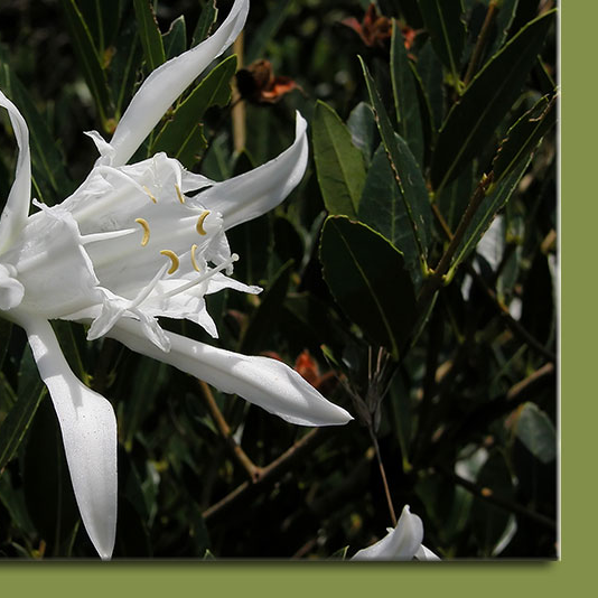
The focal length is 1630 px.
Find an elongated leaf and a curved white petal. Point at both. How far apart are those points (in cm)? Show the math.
Elongated leaf: pixel (403, 169), depth ≈ 46.1 cm
Curved white petal: pixel (81, 436), depth ≈ 40.5 cm
Gap across the image ≈ 11.2 cm
Depth gap = 46.1 − 40.5 = 5.6 cm
Straight-line distance = √(gap across the image² + depth gap²) = √(11.2² + 5.6²) = 12.5 cm
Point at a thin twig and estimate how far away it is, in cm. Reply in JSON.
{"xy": [227, 435], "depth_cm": 51.8}
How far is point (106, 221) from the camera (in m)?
0.428
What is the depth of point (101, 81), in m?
0.507
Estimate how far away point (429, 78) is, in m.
0.519
